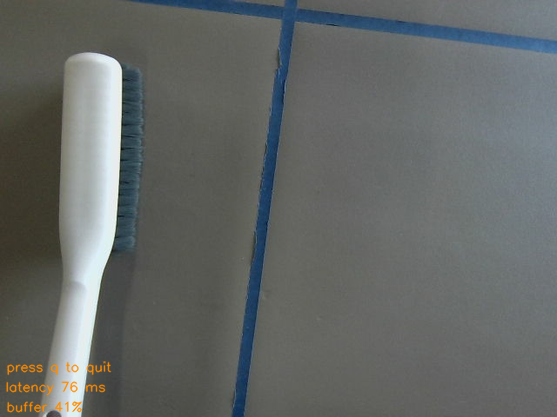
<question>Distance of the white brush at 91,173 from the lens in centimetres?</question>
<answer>27.8 cm.</answer>
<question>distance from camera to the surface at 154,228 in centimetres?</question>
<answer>33.0 cm.</answer>
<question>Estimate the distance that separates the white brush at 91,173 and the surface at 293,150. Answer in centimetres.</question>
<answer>15.1 cm.</answer>
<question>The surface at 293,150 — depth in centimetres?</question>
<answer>32.6 cm.</answer>
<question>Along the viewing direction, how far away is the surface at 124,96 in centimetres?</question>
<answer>32.2 cm.</answer>
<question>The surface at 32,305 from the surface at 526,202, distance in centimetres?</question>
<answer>41.6 cm.</answer>
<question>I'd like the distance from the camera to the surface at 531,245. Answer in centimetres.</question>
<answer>33.0 cm.</answer>
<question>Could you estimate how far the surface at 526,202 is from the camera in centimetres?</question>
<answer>32.8 cm.</answer>
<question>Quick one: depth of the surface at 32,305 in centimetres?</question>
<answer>33.5 cm.</answer>
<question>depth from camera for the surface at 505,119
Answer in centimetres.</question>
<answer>32.5 cm.</answer>
